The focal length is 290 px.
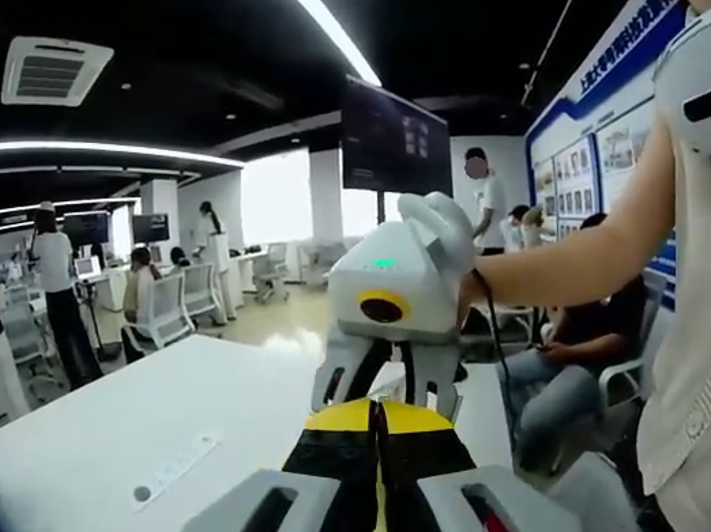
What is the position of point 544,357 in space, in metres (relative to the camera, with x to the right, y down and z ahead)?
(0.834, 0.412, 1.039)

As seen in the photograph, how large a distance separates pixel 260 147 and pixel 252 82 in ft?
8.14

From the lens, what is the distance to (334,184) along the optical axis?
5050 mm

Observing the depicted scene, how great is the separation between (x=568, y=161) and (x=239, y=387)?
3318mm

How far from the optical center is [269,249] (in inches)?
189.69

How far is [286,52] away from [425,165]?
7.712ft

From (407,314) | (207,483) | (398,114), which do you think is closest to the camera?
(407,314)

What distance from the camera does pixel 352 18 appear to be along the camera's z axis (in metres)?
1.72

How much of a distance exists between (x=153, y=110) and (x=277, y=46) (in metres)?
1.96

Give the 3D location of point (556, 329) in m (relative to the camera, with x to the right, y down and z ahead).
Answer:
(0.932, 0.303, 1.084)

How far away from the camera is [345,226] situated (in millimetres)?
5049

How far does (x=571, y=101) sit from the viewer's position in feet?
6.14

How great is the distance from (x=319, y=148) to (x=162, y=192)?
152.34 inches

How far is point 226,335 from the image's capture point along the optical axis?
3143 mm

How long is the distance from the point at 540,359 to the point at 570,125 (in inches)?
97.51

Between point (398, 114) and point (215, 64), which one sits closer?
point (398, 114)

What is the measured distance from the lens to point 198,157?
14.208 ft

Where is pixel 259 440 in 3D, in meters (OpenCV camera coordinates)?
(-0.208, 0.363, 0.501)

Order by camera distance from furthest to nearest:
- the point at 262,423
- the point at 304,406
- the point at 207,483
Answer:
the point at 304,406 > the point at 262,423 > the point at 207,483

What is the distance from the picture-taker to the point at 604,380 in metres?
0.70

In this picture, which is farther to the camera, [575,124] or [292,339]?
[292,339]

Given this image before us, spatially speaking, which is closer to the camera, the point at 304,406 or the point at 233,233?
the point at 304,406

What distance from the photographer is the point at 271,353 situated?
3.090ft
